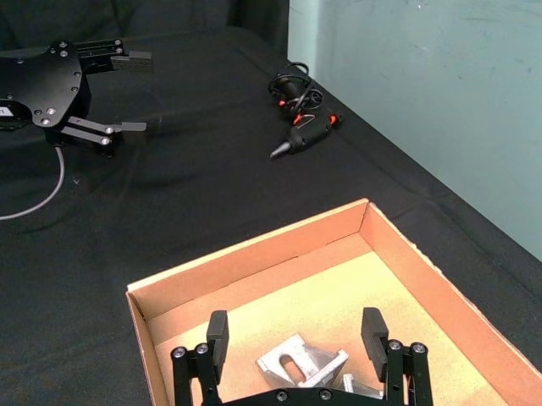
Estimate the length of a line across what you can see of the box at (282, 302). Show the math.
True size ≈ 22.7 cm
Endpoints: (129, 302), (470, 302)
Apparent size = 470 - 129 = 341 px
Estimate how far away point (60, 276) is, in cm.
26.5
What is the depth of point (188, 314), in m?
0.247
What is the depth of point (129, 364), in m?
0.221
